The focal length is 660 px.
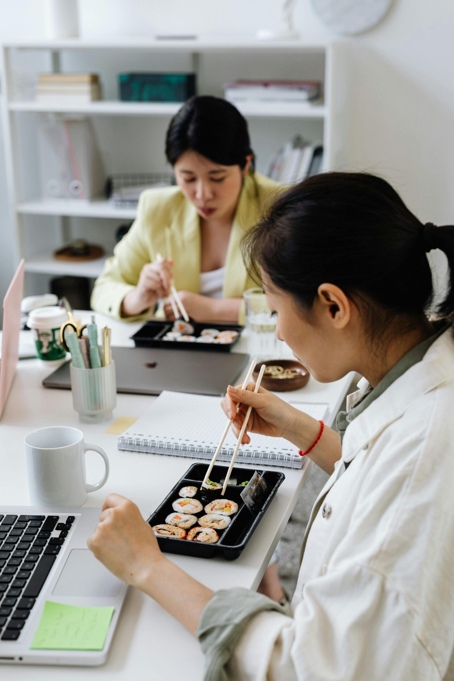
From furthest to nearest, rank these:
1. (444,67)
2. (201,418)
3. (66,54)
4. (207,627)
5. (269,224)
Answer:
1. (66,54)
2. (444,67)
3. (201,418)
4. (269,224)
5. (207,627)

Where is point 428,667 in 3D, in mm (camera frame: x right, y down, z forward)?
(188, 305, 611)

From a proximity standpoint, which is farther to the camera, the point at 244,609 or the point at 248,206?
the point at 248,206

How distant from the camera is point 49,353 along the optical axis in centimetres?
158

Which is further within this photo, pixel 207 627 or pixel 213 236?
pixel 213 236

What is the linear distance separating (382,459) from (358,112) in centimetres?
246

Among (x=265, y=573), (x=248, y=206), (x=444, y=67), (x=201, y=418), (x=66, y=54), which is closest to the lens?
(x=201, y=418)

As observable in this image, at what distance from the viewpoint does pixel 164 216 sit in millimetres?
2135

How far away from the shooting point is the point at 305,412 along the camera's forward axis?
1.26 metres

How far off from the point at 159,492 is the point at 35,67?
2.71 meters

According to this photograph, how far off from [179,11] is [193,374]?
215 centimetres

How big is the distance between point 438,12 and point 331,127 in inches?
26.7

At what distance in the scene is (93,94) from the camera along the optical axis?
2857 millimetres

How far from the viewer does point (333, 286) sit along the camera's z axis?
2.46ft

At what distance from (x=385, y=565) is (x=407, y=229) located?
37 cm

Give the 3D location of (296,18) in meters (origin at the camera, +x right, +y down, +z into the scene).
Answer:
(0.30, -1.38, 2.80)

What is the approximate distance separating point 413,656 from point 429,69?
2.61m

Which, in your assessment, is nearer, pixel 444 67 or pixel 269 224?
pixel 269 224

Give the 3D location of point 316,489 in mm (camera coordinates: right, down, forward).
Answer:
(338, 564, 2477)

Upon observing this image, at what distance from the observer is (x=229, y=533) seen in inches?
34.6

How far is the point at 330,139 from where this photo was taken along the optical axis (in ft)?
8.26

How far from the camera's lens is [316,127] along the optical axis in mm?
2988

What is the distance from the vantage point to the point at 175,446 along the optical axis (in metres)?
1.13
